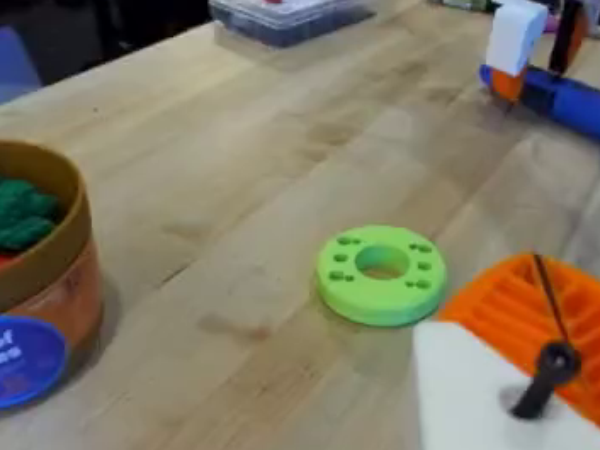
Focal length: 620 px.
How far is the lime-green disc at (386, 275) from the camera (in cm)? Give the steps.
True size ≈ 8.6 cm
Endpoints: (316, 275), (446, 275)
Apparent size = 446 - 316 = 130 px
Distance from the camera = focal length · true size / apparent size = 620 · 8.6 / 130 = 41.0 cm
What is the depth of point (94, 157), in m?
0.539
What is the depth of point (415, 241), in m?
0.440
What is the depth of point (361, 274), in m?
0.408
